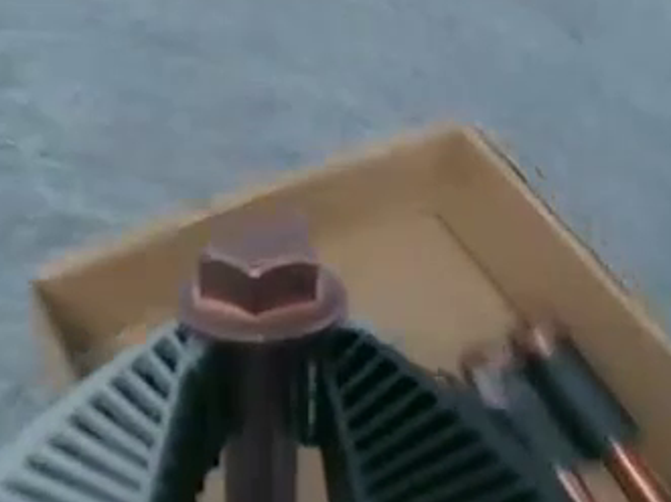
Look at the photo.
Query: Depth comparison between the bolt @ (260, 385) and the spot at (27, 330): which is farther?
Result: the spot at (27, 330)
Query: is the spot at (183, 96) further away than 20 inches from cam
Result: nope
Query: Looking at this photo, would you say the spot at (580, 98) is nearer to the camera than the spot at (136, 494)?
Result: nope
